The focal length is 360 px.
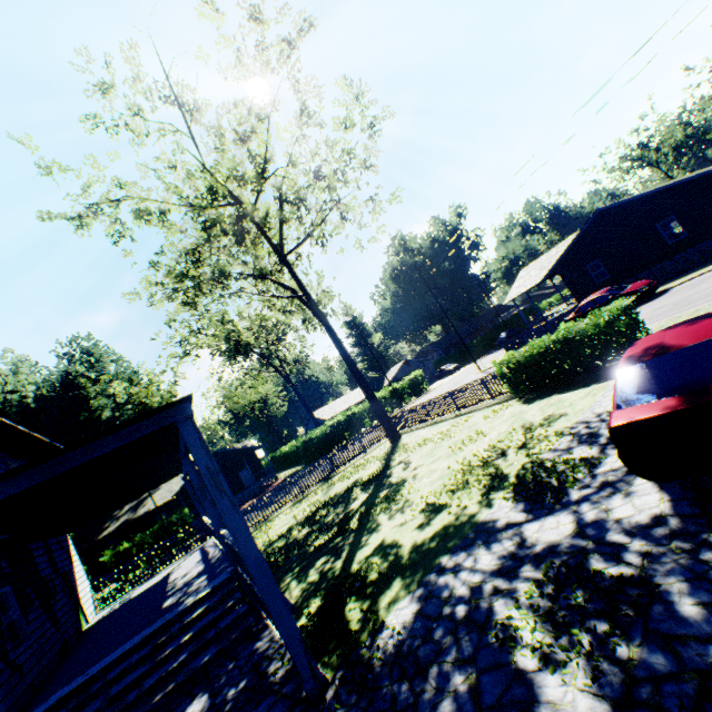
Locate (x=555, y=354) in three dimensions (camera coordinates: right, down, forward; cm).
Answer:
(717, -6, 1277)

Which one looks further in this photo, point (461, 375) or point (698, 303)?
point (461, 375)

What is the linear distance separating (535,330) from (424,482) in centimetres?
2787

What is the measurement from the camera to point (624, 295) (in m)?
20.8

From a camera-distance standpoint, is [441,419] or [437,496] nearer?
[437,496]

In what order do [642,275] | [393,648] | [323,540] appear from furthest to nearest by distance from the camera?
[642,275]
[323,540]
[393,648]

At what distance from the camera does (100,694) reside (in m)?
6.93

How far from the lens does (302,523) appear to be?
14.7 metres

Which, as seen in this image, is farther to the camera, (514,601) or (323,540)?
(323,540)

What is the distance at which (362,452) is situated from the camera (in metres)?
24.0

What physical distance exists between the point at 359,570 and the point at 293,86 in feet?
69.5

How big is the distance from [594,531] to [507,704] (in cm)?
256

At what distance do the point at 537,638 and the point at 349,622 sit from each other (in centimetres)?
336

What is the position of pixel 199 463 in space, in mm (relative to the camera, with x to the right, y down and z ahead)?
(-2266, 1556, 5160)

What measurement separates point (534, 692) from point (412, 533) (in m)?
4.82

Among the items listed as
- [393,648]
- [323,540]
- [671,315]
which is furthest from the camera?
[671,315]

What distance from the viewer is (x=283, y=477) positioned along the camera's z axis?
4244 cm

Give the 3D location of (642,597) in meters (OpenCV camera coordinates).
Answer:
(2.88, 2.44, 3.58)

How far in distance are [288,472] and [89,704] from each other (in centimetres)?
4009

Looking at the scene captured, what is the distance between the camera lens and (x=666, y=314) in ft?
48.1

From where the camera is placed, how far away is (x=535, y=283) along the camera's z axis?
31547 mm

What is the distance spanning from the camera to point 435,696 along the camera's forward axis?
12.5 feet

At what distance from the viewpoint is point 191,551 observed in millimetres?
16922
